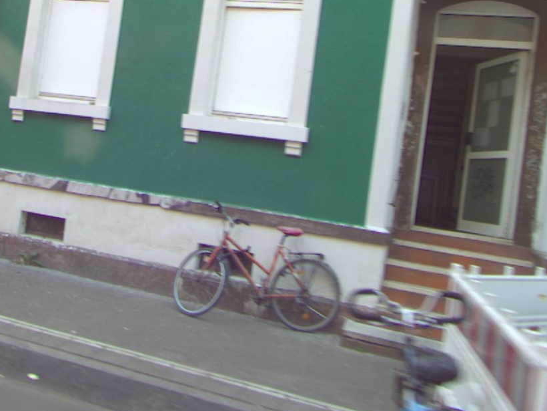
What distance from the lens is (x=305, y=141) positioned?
709 cm

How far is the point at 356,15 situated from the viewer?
7036 mm

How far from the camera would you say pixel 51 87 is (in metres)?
7.99

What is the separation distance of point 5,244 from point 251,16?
3988 mm

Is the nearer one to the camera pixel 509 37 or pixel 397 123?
pixel 397 123

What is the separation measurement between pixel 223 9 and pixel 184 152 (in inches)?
64.9

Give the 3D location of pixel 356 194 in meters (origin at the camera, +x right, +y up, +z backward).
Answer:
(0.82, 0.12, -7.02)

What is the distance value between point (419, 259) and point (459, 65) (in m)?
6.61

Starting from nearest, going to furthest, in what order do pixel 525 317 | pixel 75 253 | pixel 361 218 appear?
1. pixel 525 317
2. pixel 361 218
3. pixel 75 253

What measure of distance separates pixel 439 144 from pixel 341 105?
8264 millimetres

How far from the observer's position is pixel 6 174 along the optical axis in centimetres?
785

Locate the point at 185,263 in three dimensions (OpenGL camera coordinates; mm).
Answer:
(-934, -586, -6926)

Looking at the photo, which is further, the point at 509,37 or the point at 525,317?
the point at 509,37

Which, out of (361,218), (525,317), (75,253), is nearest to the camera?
(525,317)

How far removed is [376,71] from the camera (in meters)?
6.97

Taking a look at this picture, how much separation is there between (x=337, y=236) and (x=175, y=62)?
8.50 ft

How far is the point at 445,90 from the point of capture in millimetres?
13646

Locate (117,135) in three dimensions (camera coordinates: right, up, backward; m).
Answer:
(-1.84, 0.78, -7.59)

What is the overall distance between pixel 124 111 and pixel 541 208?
466cm

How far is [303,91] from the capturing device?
715 centimetres

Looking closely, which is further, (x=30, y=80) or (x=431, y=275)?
(x=30, y=80)

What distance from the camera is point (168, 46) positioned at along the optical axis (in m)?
7.45

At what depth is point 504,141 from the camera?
30.7ft
